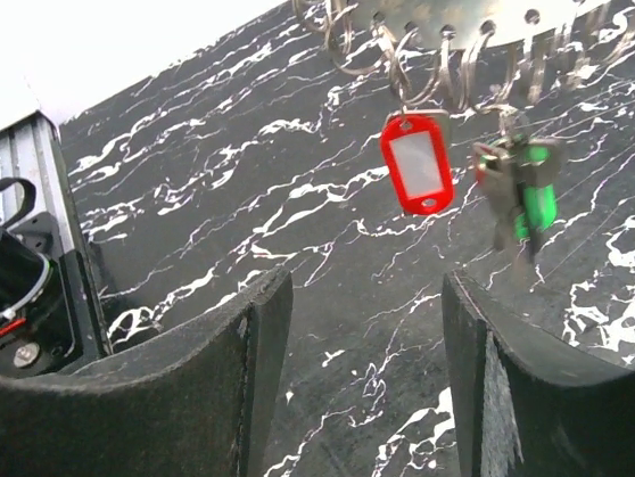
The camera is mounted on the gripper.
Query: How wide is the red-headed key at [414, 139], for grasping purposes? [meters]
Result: It's about 0.020 meters across.
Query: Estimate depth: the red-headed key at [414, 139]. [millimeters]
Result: Close to 165 millimeters.
